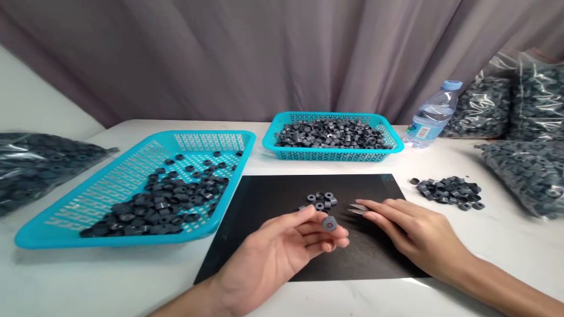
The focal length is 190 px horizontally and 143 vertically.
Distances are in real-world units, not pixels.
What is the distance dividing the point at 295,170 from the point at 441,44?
45.6 centimetres

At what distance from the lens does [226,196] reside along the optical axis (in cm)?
27.3

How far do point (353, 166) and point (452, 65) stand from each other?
0.376 meters

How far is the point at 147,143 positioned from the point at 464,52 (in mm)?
682

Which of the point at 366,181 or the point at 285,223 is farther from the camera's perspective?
the point at 366,181

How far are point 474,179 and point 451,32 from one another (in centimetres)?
38.5

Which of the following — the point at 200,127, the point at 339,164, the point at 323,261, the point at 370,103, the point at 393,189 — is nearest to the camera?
the point at 323,261

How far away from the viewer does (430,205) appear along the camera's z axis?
27.1cm

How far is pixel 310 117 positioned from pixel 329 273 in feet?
1.379

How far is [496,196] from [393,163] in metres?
0.189

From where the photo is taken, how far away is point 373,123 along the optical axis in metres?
0.451

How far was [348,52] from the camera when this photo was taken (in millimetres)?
371

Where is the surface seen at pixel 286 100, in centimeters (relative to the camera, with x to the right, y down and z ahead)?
(1.5, -20.5, 49.5)

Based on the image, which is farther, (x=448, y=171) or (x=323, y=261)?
(x=448, y=171)

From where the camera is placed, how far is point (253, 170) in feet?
1.285

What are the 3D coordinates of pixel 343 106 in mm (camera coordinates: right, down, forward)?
(166, -190, 478)

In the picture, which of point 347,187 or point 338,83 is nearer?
point 347,187

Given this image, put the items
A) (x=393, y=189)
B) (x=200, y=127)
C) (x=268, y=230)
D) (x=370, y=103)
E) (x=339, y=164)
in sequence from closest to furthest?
(x=268, y=230) → (x=393, y=189) → (x=339, y=164) → (x=370, y=103) → (x=200, y=127)

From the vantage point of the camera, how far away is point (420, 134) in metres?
0.367

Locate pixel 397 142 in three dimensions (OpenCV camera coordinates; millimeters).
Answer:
(235, -45, 341)

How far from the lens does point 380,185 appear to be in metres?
0.323

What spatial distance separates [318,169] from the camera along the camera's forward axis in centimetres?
37.4

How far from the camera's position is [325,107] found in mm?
486
